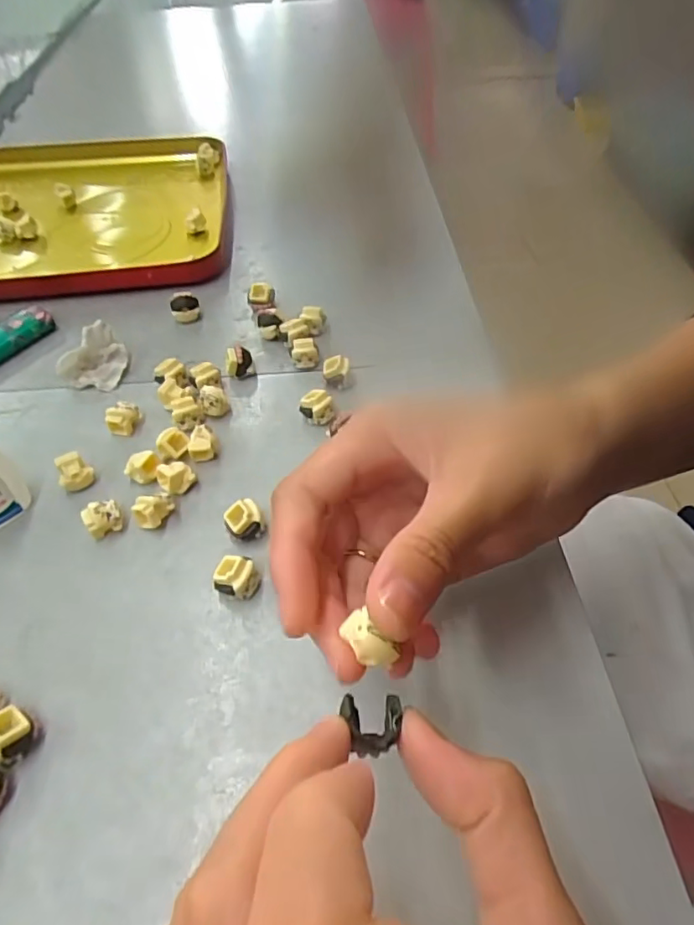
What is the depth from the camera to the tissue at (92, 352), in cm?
30.2
